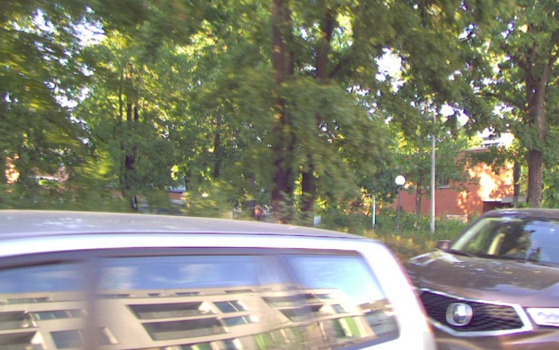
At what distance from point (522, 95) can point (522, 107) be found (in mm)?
588

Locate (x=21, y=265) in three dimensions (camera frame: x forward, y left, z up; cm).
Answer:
(154, 73, -24)

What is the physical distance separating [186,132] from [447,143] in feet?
82.3

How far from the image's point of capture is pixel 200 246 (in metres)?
1.88

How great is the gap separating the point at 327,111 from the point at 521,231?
305 cm

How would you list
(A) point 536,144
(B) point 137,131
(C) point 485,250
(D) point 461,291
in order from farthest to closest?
(B) point 137,131
(A) point 536,144
(C) point 485,250
(D) point 461,291

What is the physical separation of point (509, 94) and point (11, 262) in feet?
51.6

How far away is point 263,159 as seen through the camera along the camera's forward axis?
9.25 metres

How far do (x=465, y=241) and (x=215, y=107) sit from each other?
4251 mm

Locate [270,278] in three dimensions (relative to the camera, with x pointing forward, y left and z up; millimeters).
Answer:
(3243, 56, -573)

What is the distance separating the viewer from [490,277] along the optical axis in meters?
4.52

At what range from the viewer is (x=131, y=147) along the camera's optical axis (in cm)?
2114

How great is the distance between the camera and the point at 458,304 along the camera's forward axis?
14.8 feet

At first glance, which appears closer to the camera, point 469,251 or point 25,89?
point 469,251

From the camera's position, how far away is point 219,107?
8598 millimetres

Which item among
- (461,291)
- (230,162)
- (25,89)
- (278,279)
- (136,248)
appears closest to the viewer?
(136,248)

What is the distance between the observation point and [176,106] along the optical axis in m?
9.46

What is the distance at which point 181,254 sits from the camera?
191 centimetres

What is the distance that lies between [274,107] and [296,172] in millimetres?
1530

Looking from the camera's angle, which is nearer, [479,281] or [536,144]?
[479,281]

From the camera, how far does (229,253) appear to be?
2.06 meters

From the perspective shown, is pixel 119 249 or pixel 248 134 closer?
pixel 119 249

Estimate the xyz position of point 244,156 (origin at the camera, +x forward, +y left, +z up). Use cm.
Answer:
(911, 57, 28)
